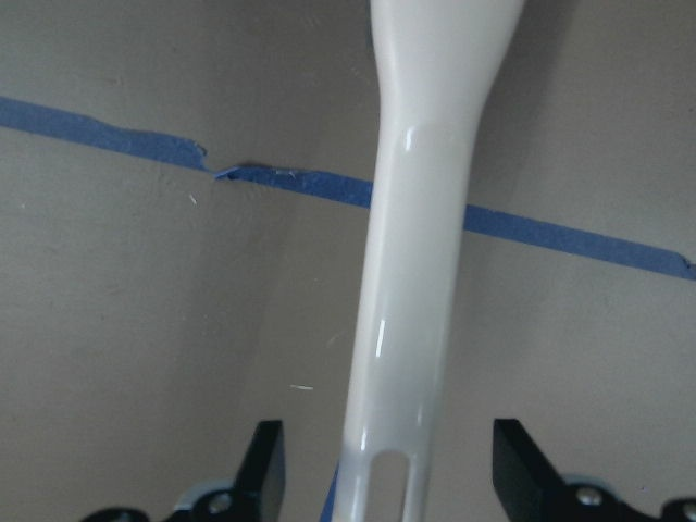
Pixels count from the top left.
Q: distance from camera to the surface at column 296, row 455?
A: 23.3 cm.
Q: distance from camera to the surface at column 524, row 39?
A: 16.5 cm.
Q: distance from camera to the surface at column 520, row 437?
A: 13.9 cm.
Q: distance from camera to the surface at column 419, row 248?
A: 13.7 cm.
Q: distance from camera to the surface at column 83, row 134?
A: 17.2 cm.
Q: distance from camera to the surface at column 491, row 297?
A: 20.3 cm.
